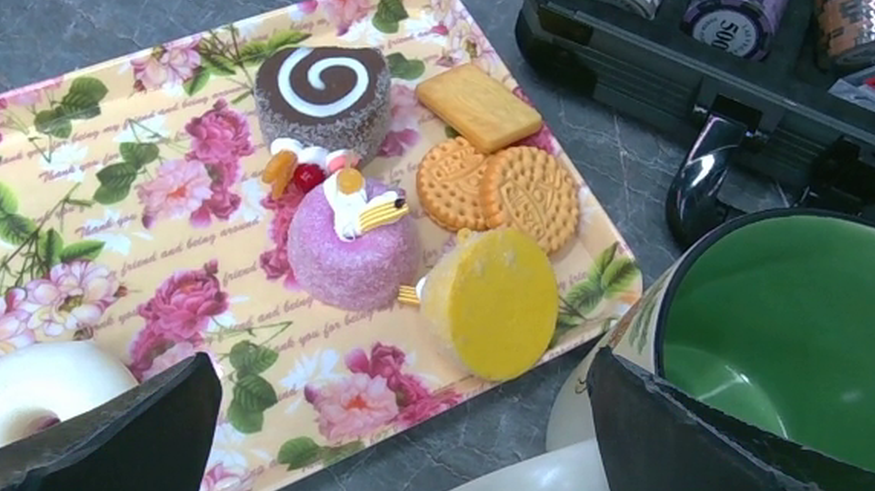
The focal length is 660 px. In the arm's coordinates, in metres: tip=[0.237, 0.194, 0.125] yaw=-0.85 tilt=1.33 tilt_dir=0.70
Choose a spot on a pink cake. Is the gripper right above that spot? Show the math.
Pink cake: pixel (352, 273)
Where the gripper would land: (385, 466)
Offset right in the picture ≈ -0.015 m
Offset up in the picture ≈ 0.068 m
Picture right, in the arm's axes = (cos(yaw), sin(yaw)) = (cos(-0.85), sin(-0.85)) = (0.660, -0.751)
Picture up, in the arm's axes = (-sin(yaw), cos(yaw)) = (0.751, 0.660)
Move = offset right * picture right + offset up * picture up = -0.015 * (0.660, -0.751) + 0.068 * (0.751, 0.660) = (0.041, 0.056) m
Target = tip + move = (0.237, 0.194) + (0.041, 0.056) = (0.278, 0.250) m
Distance to move = sqrt(0.041^2 + 0.056^2) = 0.069 m
Lined up (within 0.02 m)? 0.069 >= 0.02, so no
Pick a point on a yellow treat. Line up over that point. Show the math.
Yellow treat: pixel (491, 283)
Where the gripper would land: (385, 466)
Offset right in the picture ≈ 0.036 m
Offset up in the picture ≈ 0.058 m
Picture right, in the arm's axes = (cos(yaw), sin(yaw)) = (cos(-0.85), sin(-0.85)) = (0.660, -0.751)
Picture up, in the arm's axes = (-sin(yaw), cos(yaw)) = (0.751, 0.660)
Move = offset right * picture right + offset up * picture up = 0.036 * (0.660, -0.751) + 0.058 * (0.751, 0.660) = (0.067, 0.011) m
Target = tip + move = (0.237, 0.194) + (0.067, 0.011) = (0.304, 0.205) m
Distance to move = sqrt(0.067^2 + 0.011^2) = 0.068 m
Lined up before the move (within 0.02 m)? 0.068 >= 0.02, so no
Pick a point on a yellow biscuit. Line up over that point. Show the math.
Yellow biscuit: pixel (464, 97)
Where the gripper would land: (385, 466)
Offset right in the picture ≈ 0.033 m
Offset up in the picture ≈ 0.165 m
Picture right, in the arm's axes = (cos(yaw), sin(yaw)) = (cos(-0.85), sin(-0.85)) = (0.660, -0.751)
Picture up, in the arm's axes = (-sin(yaw), cos(yaw)) = (0.751, 0.660)
Move = offset right * picture right + offset up * picture up = 0.033 * (0.660, -0.751) + 0.165 * (0.751, 0.660) = (0.146, 0.084) m
Target = tip + move = (0.237, 0.194) + (0.146, 0.084) = (0.383, 0.278) m
Distance to move = sqrt(0.146^2 + 0.084^2) = 0.168 m
Lined up before the move (within 0.02 m)? 0.168 >= 0.02, so no
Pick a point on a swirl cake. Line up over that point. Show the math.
Swirl cake: pixel (320, 84)
Where the gripper would land: (385, 466)
Offset right in the picture ≈ -0.032 m
Offset up in the picture ≈ 0.150 m
Picture right, in the arm's axes = (cos(yaw), sin(yaw)) = (cos(-0.85), sin(-0.85)) = (0.660, -0.751)
Picture up, in the arm's axes = (-sin(yaw), cos(yaw)) = (0.751, 0.660)
Move = offset right * picture right + offset up * picture up = -0.032 * (0.660, -0.751) + 0.150 * (0.751, 0.660) = (0.092, 0.123) m
Target = tip + move = (0.237, 0.194) + (0.092, 0.123) = (0.329, 0.317) m
Distance to move = sqrt(0.092^2 + 0.123^2) = 0.154 m
Lined up before the move (within 0.02 m)? 0.154 >= 0.02, so no
